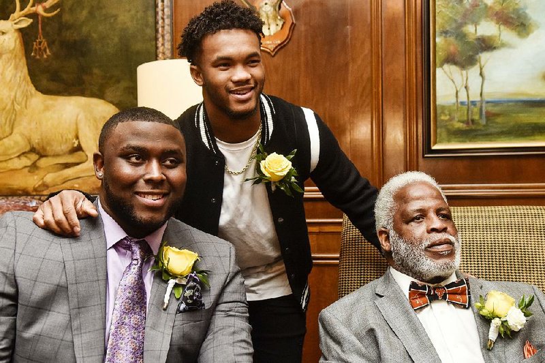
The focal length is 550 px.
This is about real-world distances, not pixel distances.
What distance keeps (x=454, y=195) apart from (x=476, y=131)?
18.4 inches

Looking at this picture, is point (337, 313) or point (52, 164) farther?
point (52, 164)

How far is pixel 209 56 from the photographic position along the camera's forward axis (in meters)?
2.38

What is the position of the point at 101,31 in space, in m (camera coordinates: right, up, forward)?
(-1.31, 1.15, 4.22)

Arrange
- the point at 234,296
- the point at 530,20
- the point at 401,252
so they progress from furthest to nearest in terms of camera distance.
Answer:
the point at 530,20 > the point at 401,252 > the point at 234,296

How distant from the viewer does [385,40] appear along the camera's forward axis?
3867 millimetres

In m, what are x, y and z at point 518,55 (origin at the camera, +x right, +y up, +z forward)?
(1.67, 0.85, 3.72)

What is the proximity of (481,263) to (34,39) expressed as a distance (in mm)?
3632

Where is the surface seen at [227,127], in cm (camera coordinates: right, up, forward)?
(-20, 24, 247)

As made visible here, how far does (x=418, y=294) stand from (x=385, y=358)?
0.33 metres

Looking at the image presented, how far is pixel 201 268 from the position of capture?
2094 millimetres

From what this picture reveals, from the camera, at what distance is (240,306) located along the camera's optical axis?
6.95 ft

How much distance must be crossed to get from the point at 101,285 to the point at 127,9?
9.48 ft

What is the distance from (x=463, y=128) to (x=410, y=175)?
1.36m

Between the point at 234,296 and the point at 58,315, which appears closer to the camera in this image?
the point at 58,315

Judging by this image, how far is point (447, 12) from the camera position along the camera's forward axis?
3785mm

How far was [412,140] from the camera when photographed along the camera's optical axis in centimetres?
385

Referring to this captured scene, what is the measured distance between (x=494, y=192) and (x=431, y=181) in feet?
4.55

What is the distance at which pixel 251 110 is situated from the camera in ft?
7.73

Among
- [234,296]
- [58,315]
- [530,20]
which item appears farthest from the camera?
[530,20]

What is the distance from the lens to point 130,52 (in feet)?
13.8

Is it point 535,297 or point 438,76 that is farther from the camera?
point 438,76

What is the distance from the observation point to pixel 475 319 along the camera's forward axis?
236 cm
